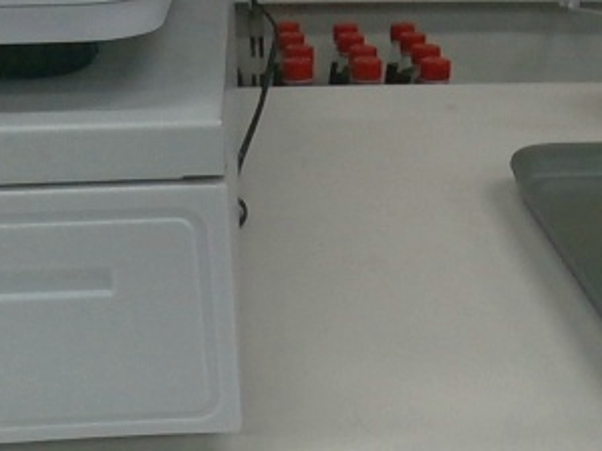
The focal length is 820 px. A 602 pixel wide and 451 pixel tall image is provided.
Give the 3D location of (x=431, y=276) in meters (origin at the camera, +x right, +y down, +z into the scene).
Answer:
(0.059, 0.024, 0.369)

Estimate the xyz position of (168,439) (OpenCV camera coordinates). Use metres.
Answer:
(-0.044, 0.069, 0.255)

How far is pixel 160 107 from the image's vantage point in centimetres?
20.8

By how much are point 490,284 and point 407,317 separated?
50mm

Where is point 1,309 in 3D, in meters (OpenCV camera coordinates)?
(-0.079, 0.022, 0.211)

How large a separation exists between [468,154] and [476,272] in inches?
6.71

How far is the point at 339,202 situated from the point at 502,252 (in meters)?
0.10

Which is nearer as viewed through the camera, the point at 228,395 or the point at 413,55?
the point at 228,395

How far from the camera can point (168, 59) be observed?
0.25m

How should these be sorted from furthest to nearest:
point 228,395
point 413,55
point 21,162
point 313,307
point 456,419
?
point 413,55
point 313,307
point 456,419
point 228,395
point 21,162

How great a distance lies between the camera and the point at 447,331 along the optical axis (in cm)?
32.3

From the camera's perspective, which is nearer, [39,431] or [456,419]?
[39,431]

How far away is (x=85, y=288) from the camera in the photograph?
212mm

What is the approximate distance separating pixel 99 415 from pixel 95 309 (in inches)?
1.41

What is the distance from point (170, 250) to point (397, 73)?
0.82m

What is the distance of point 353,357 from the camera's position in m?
0.30

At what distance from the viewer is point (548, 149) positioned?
46.9cm

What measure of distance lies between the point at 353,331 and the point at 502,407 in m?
0.07

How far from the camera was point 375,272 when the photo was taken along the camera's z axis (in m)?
0.37

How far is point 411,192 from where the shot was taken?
46.6cm

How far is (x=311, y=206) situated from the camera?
1.467 ft

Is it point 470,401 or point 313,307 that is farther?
point 313,307

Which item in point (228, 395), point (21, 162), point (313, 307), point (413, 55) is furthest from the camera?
point (413, 55)
